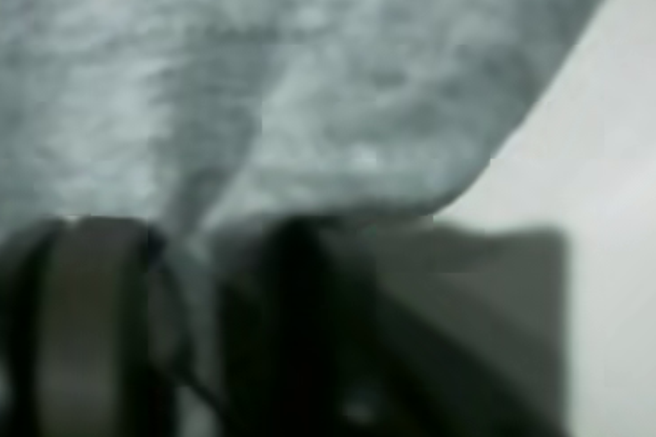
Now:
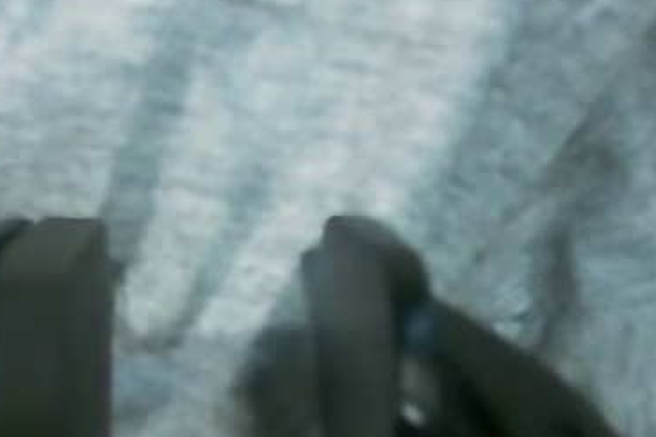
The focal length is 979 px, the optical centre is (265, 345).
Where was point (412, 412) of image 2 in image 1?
on the gripper
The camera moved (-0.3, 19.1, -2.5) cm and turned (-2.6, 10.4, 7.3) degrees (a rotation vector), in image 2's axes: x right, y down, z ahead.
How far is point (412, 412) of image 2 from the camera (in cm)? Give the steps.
Match in image 1: it moves with the camera, so can't triangulate
Estimated depth ≈ 8.8 cm
